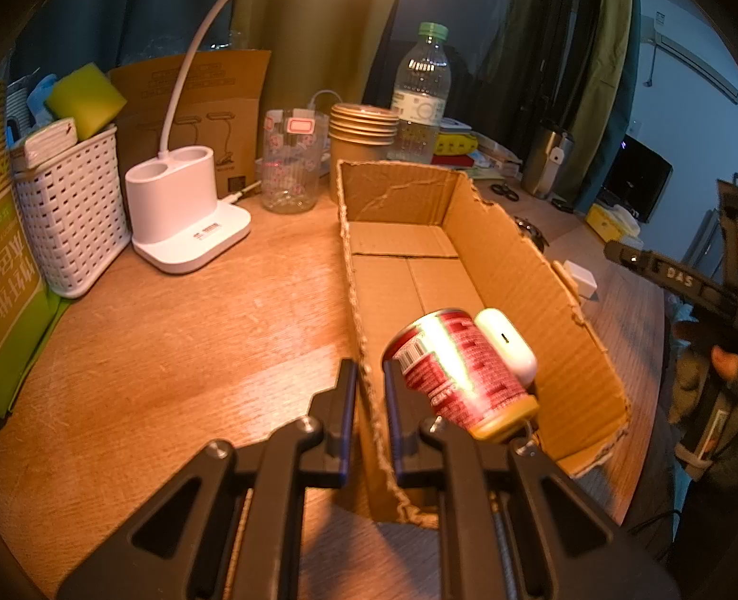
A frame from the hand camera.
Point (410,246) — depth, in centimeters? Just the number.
27

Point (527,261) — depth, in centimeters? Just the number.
18

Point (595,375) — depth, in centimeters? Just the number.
12

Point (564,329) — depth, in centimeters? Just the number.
14

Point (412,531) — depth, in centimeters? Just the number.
11

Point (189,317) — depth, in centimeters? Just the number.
17

